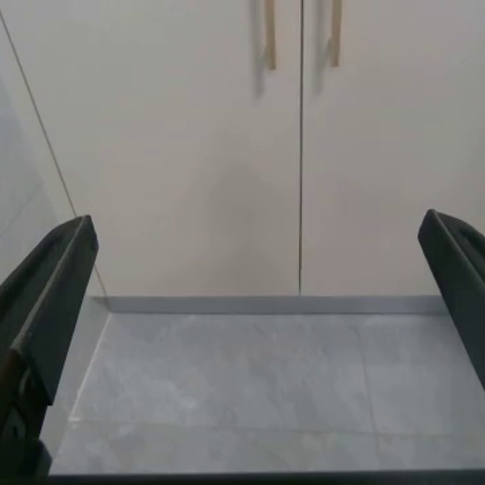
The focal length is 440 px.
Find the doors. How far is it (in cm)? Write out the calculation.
Position in the image: (297, 135)
Edges: (51, 148), (299, 148)
Size in the image = 299 - 51 = 248 px
Real size ≈ 40.5 cm
Distance from the camera = focal length × real size / size in the image = 440 × 40.5 / 248 = 71.9 cm
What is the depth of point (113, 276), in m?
0.909
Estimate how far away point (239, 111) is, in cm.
66.3
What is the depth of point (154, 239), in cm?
83.8
